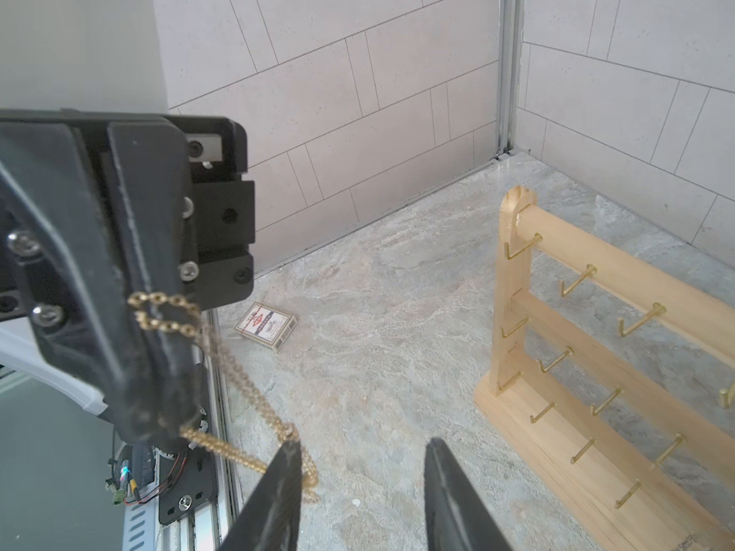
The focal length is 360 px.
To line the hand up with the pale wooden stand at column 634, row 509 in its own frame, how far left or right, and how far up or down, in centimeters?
right 23 cm; down 24 cm
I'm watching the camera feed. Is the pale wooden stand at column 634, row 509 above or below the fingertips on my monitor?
below
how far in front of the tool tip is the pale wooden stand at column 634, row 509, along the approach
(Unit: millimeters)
122 mm
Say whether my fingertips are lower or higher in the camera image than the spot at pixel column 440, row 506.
higher
